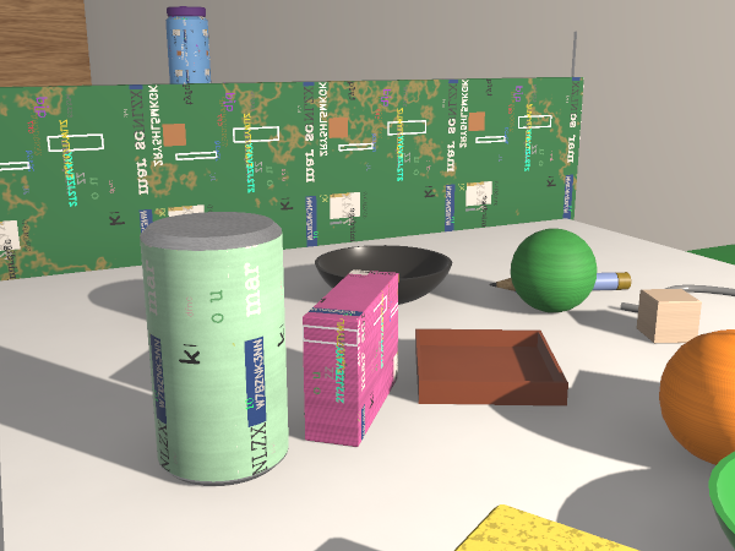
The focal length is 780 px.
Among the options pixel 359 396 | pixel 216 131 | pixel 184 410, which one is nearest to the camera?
pixel 184 410

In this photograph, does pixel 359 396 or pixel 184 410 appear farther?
pixel 359 396

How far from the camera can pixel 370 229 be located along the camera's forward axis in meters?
0.865

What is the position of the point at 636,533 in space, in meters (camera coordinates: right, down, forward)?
(0.116, 0.111, 0.338)

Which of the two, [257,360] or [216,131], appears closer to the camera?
[257,360]

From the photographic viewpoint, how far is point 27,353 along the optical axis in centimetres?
54.0

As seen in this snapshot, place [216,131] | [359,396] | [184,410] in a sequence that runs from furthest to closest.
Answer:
[216,131] → [359,396] → [184,410]

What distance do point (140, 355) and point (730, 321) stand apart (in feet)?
1.448

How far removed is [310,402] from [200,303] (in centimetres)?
9.6

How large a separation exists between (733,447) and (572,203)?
64.5 cm

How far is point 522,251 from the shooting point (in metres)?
0.607

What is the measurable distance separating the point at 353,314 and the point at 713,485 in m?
0.181

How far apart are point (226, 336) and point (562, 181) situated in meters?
0.701

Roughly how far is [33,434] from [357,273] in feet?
0.663

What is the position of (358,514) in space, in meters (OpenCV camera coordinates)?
(-0.004, 0.107, 0.351)

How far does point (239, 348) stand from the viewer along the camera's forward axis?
35.4cm

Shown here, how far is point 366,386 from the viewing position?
1.374ft

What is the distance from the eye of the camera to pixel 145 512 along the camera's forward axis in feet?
1.157

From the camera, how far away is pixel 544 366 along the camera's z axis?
509mm

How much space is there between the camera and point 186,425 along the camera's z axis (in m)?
0.362

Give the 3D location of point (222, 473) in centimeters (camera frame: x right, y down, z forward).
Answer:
(-6.8, 9.3, 36.8)

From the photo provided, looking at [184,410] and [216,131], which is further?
[216,131]

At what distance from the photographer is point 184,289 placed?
0.344 metres
